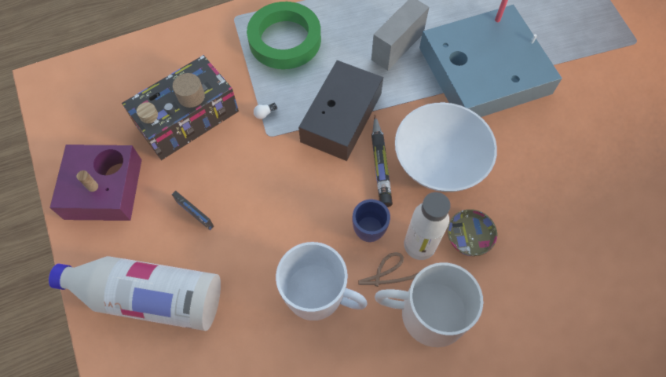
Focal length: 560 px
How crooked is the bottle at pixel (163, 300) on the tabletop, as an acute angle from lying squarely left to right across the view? 10°
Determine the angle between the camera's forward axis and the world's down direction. 25°
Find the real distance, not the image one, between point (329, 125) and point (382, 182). 0.105 m
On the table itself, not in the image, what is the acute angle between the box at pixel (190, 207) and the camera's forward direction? 50°
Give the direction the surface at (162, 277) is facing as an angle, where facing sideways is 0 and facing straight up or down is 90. 68°
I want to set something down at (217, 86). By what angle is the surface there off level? 0°
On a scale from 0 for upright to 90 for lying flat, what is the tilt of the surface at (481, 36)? 90°
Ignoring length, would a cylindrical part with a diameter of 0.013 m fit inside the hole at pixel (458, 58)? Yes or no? yes
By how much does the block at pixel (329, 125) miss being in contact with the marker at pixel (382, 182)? 0.006 m
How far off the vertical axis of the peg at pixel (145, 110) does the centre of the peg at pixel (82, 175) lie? 0.116 m
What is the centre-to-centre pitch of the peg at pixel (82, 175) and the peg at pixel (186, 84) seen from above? 0.174 m
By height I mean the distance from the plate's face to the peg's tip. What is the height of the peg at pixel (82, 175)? 0.033 m
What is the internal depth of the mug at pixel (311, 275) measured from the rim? 0.066 m
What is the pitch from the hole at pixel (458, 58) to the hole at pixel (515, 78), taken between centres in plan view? 0.085 m
